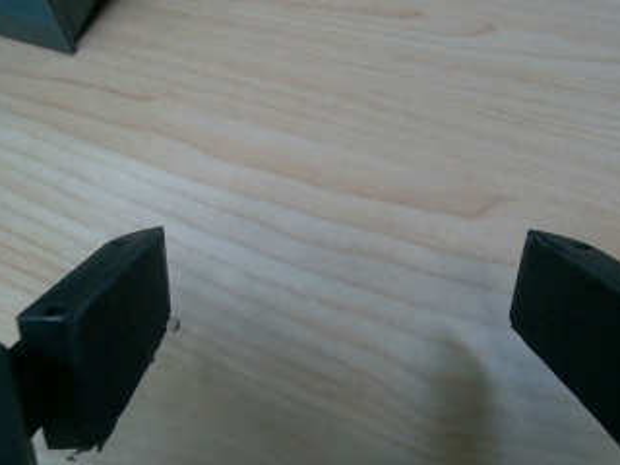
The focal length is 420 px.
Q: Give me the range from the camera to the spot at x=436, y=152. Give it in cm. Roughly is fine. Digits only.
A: 15
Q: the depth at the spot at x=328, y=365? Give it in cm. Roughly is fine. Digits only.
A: 11
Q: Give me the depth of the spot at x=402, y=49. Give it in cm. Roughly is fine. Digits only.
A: 18
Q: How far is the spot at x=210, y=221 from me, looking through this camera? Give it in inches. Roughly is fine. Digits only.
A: 5
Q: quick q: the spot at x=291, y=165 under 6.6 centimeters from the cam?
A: nope
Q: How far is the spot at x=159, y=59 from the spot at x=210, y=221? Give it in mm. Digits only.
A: 88
